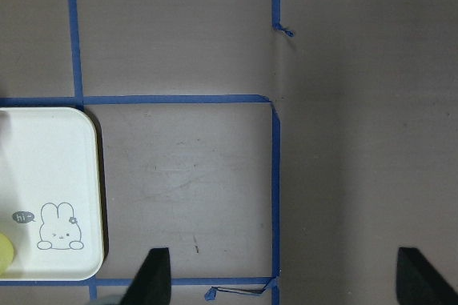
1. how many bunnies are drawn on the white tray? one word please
one
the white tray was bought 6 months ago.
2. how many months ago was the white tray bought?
the white tray was bought 6 months ago.
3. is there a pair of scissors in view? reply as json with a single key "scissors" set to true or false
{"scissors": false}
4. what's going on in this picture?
a grey surface is marked out with blue tape, with part of a white tray with a cartoon drawing on it at the left and dark gripper fingers at the bottom.
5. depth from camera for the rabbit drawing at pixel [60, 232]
approx. 477 mm
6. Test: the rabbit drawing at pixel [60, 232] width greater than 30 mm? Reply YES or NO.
YES
